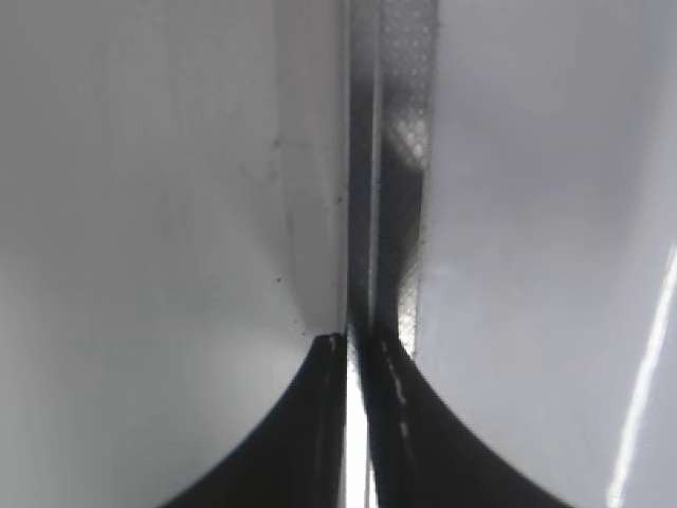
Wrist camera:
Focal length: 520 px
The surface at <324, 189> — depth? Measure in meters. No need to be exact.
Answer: The depth is 0.11 m.
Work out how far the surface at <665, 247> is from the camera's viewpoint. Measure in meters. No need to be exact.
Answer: Maybe 0.12 m.
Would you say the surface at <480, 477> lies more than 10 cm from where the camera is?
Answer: nope
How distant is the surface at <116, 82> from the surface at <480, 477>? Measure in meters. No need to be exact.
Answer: I'd say 0.09 m.
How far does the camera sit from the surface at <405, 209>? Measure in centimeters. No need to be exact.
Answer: Approximately 11 cm.
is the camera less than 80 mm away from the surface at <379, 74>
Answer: nope
